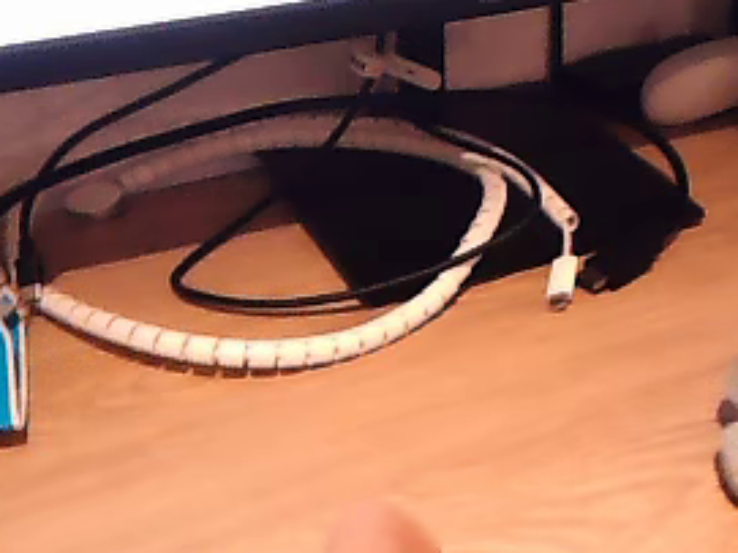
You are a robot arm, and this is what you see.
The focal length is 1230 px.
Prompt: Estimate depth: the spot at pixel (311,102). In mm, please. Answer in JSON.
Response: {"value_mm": 652}

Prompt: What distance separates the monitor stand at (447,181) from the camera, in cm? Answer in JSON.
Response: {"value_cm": 62.1}

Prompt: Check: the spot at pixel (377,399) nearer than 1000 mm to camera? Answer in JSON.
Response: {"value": true}

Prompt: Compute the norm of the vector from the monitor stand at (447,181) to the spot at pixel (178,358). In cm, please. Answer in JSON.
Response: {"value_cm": 17.7}

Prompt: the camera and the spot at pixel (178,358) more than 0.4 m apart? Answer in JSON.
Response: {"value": true}

